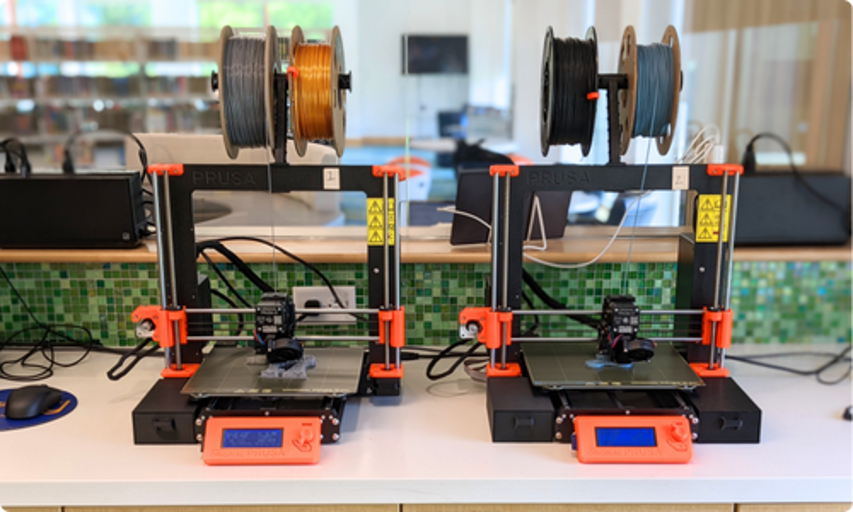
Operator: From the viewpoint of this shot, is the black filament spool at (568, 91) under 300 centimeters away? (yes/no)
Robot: yes
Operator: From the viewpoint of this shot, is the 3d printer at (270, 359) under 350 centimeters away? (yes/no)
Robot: yes
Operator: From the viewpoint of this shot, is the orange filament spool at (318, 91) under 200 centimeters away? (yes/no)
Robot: yes
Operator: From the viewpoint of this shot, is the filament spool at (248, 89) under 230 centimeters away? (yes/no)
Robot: yes
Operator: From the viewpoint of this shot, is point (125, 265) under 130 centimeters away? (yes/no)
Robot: no
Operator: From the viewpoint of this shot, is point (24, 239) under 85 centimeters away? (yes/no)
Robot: no
